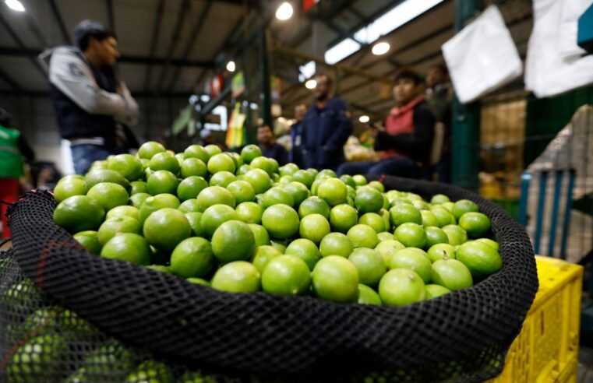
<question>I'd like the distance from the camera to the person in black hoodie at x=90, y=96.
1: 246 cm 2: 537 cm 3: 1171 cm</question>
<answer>1</answer>
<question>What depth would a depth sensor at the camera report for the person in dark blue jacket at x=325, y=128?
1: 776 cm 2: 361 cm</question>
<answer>2</answer>
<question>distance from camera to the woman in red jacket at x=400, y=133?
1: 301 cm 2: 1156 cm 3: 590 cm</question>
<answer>1</answer>
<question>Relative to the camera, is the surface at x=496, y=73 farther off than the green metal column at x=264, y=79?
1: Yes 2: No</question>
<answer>2</answer>
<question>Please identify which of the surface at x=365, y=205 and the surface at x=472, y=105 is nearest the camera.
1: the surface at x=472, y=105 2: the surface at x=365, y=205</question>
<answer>2</answer>
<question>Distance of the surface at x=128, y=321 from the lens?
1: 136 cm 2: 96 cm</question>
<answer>2</answer>
